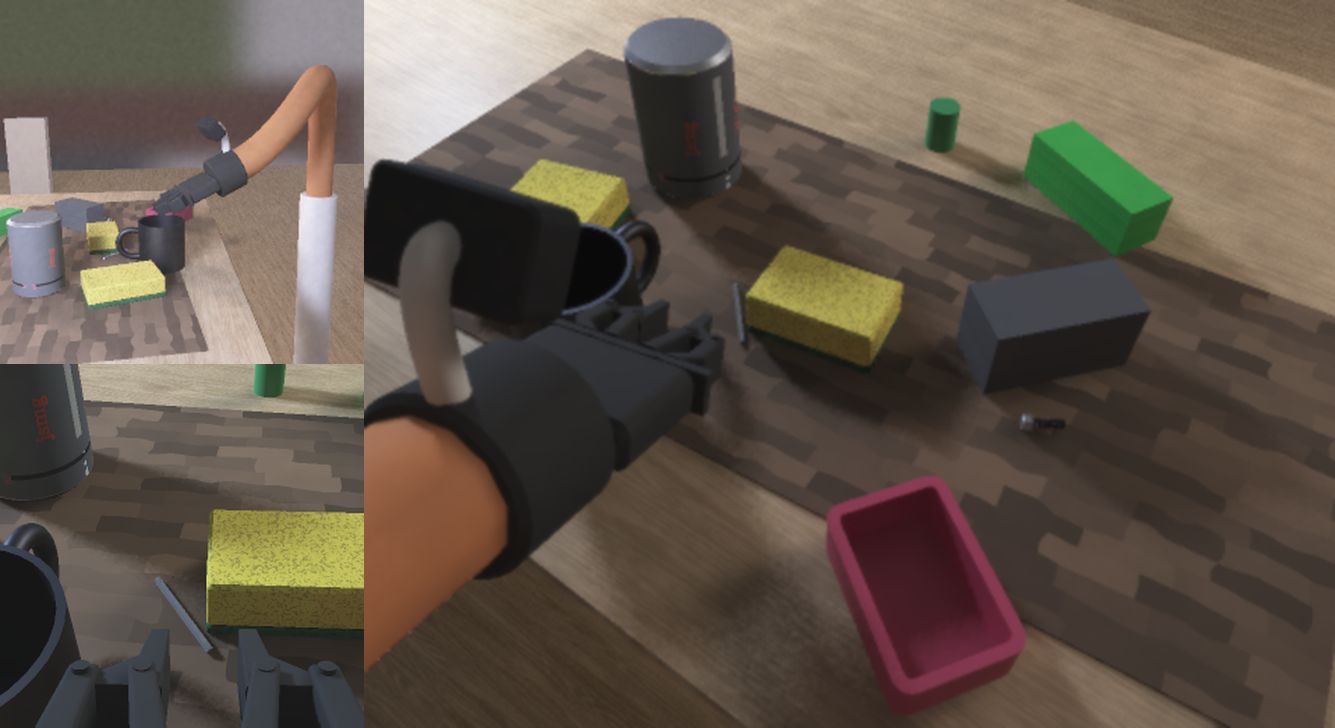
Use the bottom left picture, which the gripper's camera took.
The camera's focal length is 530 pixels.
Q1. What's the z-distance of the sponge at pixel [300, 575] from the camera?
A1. about 235mm

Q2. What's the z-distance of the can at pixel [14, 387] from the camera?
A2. about 280mm

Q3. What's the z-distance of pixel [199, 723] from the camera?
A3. about 221mm

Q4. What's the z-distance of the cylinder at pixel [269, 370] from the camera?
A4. about 418mm

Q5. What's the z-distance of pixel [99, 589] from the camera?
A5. about 278mm

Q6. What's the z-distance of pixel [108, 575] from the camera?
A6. about 285mm

